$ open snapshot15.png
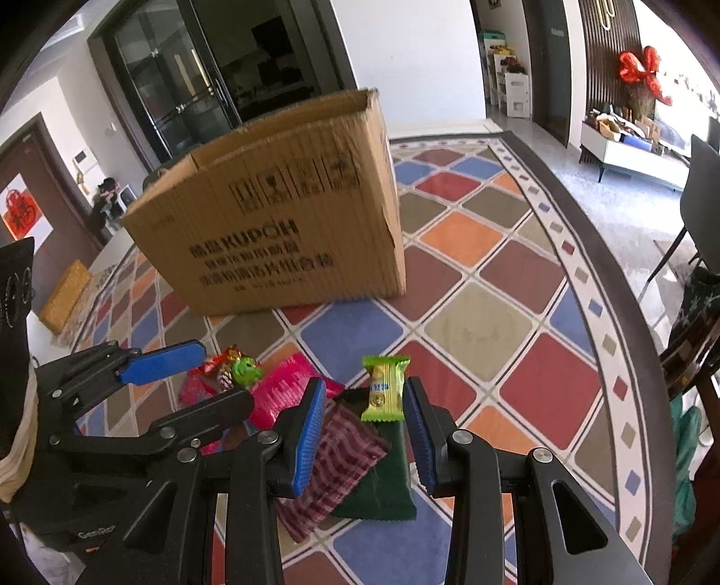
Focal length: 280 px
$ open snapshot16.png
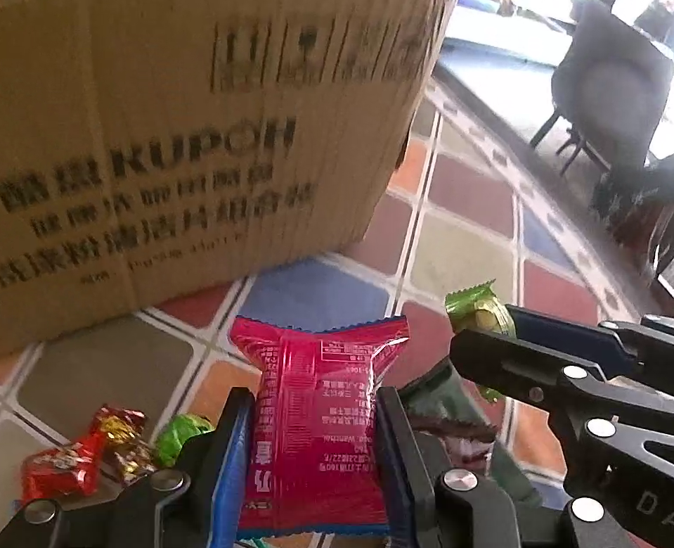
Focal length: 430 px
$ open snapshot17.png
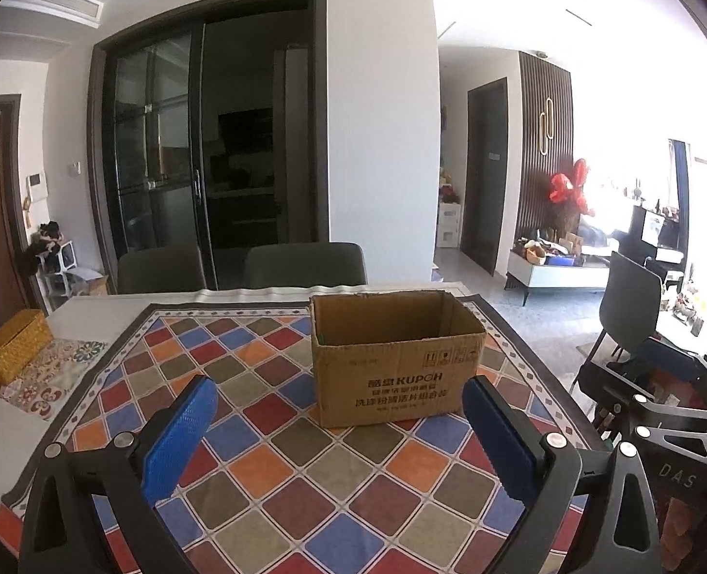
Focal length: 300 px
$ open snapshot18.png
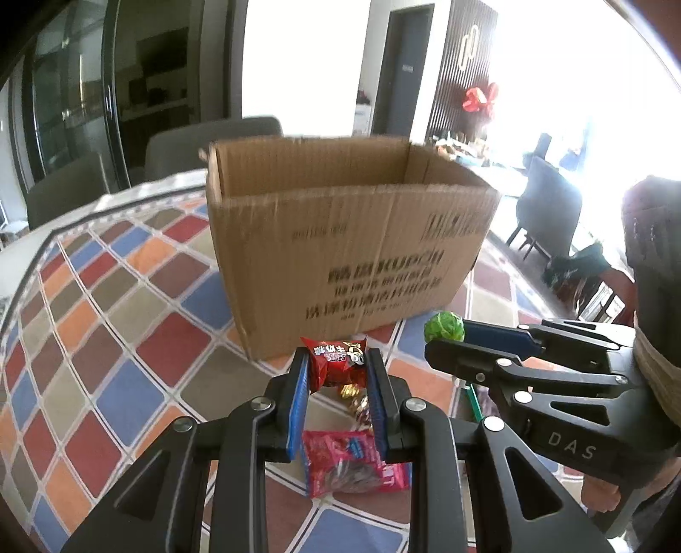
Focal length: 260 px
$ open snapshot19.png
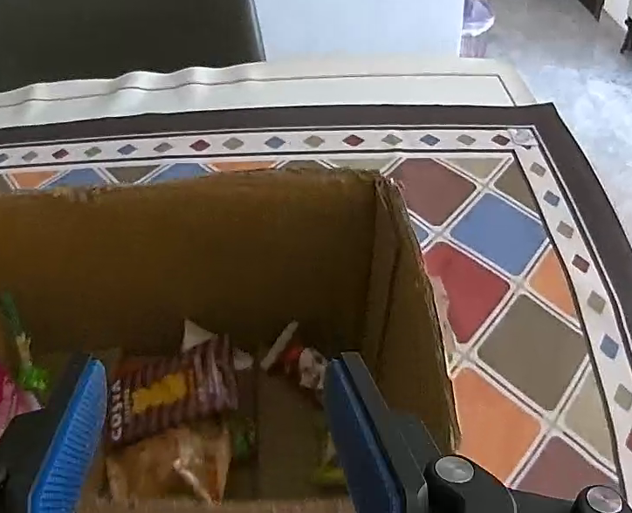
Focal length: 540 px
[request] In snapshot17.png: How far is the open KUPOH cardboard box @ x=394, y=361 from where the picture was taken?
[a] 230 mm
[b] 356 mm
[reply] [b] 356 mm
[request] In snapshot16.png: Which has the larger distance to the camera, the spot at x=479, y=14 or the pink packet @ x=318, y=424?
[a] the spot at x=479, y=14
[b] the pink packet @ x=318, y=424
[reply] [a] the spot at x=479, y=14
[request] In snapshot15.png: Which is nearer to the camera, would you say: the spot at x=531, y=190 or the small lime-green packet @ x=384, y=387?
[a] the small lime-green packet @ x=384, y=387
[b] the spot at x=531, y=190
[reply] [a] the small lime-green packet @ x=384, y=387
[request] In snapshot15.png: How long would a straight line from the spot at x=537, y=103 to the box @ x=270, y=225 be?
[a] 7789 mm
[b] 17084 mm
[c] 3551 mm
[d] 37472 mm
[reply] [c] 3551 mm
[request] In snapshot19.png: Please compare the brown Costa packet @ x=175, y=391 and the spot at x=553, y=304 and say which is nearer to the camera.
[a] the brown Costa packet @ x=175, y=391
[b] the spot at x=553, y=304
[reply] [a] the brown Costa packet @ x=175, y=391
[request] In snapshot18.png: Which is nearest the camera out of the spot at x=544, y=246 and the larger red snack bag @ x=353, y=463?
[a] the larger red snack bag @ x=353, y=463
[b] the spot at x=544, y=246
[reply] [a] the larger red snack bag @ x=353, y=463
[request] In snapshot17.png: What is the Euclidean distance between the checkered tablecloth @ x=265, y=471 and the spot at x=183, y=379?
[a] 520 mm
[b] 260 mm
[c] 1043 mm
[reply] [b] 260 mm
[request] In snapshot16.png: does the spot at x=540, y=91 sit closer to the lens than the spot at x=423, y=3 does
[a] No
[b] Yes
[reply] [a] No
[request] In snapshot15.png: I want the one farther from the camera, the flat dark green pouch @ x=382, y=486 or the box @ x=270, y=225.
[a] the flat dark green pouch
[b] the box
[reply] [b] the box
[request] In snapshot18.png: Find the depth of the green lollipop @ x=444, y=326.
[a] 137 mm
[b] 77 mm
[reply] [a] 137 mm
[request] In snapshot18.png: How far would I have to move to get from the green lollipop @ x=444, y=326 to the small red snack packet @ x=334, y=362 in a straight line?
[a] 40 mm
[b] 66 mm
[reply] [b] 66 mm
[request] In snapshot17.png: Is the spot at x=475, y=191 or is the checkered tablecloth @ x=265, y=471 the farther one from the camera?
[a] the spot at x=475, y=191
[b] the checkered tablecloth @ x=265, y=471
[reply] [a] the spot at x=475, y=191
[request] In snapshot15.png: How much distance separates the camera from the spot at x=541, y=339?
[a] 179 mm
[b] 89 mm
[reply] [a] 179 mm
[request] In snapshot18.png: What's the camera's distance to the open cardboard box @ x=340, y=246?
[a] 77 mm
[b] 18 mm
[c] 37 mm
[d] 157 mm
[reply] [d] 157 mm
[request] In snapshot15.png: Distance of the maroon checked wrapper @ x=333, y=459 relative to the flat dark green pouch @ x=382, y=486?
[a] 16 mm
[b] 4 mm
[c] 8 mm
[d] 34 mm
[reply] [d] 34 mm
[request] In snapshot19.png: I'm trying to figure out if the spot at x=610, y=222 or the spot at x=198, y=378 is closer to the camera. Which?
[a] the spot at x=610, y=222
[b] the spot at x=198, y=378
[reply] [b] the spot at x=198, y=378
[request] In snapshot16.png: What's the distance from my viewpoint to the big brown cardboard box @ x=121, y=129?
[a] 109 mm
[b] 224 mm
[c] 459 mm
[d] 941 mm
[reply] [a] 109 mm
